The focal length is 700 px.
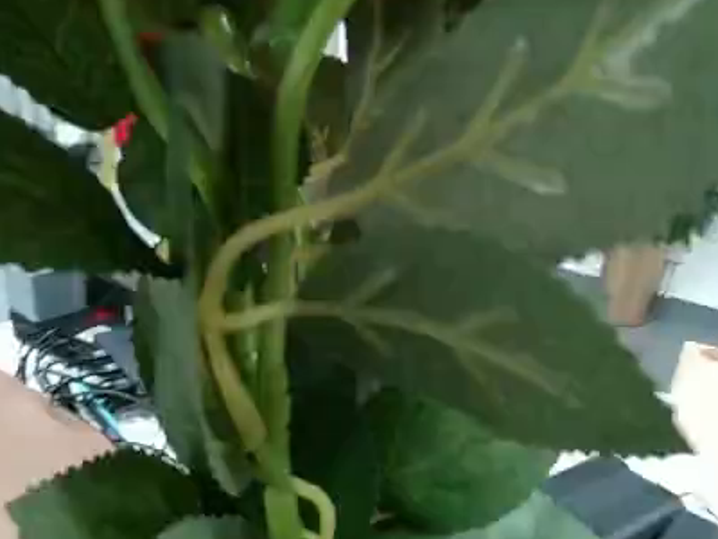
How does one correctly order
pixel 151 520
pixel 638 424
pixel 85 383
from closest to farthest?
pixel 638 424 → pixel 151 520 → pixel 85 383

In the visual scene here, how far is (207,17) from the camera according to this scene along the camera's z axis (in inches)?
3.19

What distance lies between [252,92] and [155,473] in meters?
0.05

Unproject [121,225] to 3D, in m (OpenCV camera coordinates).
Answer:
(-0.030, -0.005, 0.089)

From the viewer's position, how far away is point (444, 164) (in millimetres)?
76

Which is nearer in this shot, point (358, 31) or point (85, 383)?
point (358, 31)

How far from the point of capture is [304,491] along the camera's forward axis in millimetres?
96

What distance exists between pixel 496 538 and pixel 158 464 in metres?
0.06

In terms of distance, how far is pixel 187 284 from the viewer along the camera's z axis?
8.6 cm

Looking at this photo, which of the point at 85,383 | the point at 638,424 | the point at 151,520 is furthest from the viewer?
the point at 85,383

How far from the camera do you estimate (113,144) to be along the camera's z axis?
139mm

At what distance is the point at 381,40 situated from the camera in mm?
86

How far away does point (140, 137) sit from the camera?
0.297 feet

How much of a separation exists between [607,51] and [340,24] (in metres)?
0.03

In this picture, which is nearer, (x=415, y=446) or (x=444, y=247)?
(x=444, y=247)

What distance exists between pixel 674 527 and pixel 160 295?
2.586 feet

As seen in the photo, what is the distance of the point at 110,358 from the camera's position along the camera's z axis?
99.7 cm

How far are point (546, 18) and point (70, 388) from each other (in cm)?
100.9

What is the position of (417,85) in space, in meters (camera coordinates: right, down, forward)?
(0.006, -0.020, 0.077)

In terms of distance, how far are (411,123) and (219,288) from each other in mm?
30

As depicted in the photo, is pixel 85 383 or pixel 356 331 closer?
pixel 356 331

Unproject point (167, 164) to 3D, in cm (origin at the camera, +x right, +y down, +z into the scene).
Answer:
(-2.3, -1.3, 8.6)

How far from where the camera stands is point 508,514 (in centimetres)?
11.1
